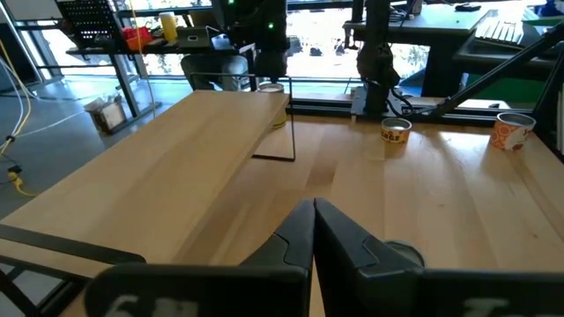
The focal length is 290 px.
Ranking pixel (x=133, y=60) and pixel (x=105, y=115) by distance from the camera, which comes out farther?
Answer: pixel (x=133, y=60)
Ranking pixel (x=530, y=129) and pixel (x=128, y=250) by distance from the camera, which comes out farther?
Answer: pixel (x=530, y=129)
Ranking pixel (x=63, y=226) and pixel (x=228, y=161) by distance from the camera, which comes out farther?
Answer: pixel (x=228, y=161)
